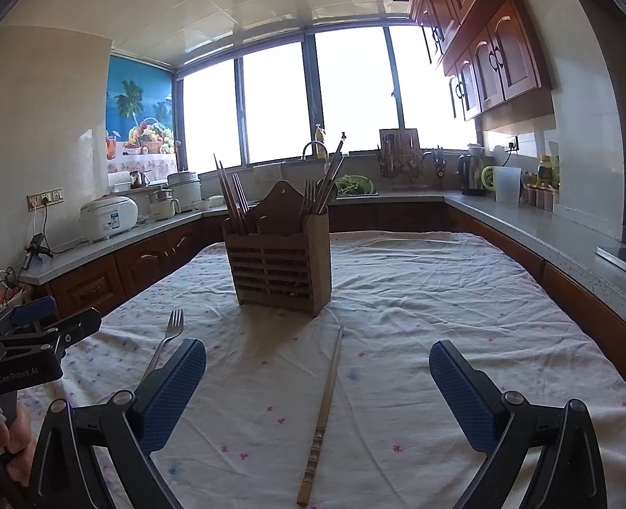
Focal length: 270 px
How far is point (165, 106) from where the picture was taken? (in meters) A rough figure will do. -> 2.0
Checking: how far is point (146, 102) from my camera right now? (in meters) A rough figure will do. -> 1.7
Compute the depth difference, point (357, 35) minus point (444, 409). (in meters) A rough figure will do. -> 1.5
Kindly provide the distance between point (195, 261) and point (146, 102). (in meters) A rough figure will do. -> 2.0
